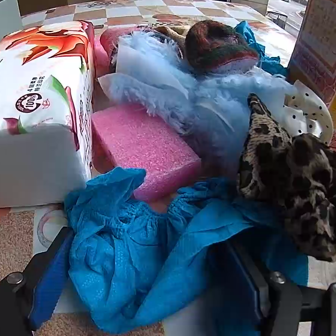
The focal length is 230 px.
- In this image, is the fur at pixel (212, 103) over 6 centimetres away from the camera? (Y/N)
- Y
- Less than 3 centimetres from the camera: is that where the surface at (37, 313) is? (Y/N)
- N
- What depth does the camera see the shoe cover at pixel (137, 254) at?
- 10.0 centimetres
